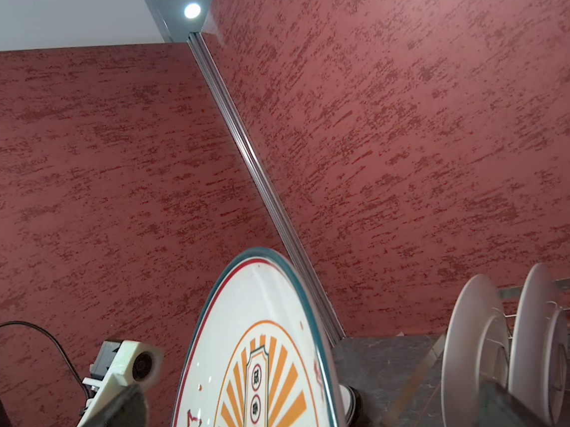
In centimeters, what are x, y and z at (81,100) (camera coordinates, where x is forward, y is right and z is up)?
(82.3, -47.6, 24.9)

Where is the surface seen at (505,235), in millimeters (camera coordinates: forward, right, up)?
(538, 369, -35)

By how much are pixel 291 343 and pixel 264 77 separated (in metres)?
0.804

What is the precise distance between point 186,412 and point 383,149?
556 millimetres

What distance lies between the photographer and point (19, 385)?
632 millimetres

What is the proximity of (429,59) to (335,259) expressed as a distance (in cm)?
51.0

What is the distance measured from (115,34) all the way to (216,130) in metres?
0.346

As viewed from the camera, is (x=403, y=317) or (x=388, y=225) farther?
(x=403, y=317)

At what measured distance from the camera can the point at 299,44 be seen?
734mm

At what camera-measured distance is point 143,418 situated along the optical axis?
0.100m

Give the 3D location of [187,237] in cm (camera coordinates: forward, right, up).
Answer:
(85.7, -24.0, -5.7)

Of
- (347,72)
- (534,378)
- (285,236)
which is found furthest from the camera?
(285,236)

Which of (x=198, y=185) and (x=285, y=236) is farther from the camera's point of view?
(x=285, y=236)

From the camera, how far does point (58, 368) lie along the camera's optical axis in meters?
0.664

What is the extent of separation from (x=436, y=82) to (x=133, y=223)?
0.692 m

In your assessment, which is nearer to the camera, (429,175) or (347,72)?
(429,175)

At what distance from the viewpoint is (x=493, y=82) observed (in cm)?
47.6

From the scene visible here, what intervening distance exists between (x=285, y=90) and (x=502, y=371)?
68.3 centimetres

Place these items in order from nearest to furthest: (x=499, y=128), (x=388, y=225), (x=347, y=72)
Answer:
(x=499, y=128) → (x=347, y=72) → (x=388, y=225)

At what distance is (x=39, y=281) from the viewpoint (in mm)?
688

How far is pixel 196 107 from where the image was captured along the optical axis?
97.4 centimetres

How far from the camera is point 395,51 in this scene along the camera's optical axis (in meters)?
0.574

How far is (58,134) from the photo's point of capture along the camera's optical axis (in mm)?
780
